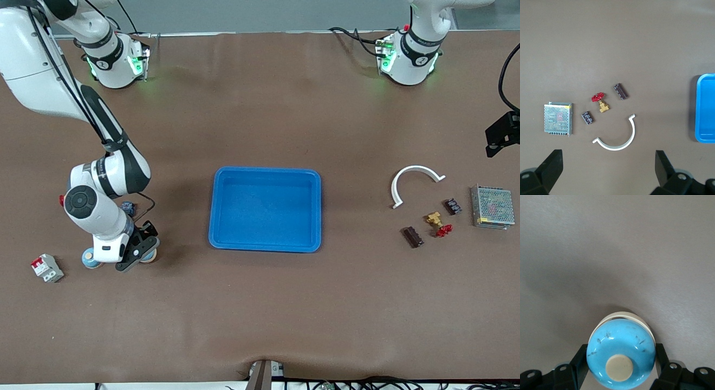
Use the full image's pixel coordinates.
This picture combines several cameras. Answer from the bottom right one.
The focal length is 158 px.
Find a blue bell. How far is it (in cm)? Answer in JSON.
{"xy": [621, 355], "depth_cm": 11.3}
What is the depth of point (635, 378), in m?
0.119
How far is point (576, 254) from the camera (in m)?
0.163
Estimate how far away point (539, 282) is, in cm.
16.3
